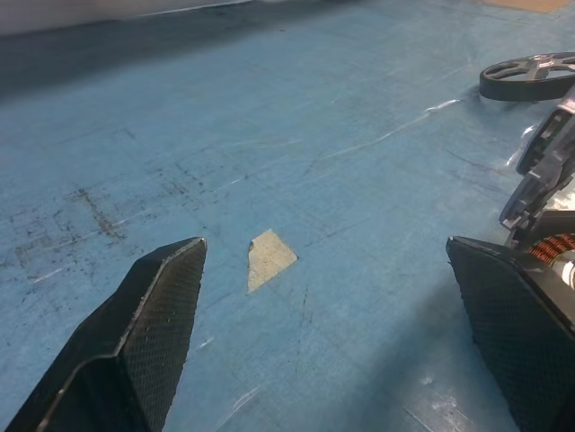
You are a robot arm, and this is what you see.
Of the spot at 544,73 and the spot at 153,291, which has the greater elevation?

The spot at 153,291

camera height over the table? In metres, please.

0.13 m

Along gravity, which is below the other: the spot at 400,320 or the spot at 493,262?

The spot at 400,320

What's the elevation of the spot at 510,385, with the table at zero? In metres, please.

0.05 m

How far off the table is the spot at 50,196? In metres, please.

0.00 m

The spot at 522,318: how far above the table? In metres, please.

0.06 m

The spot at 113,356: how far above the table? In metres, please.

0.07 m

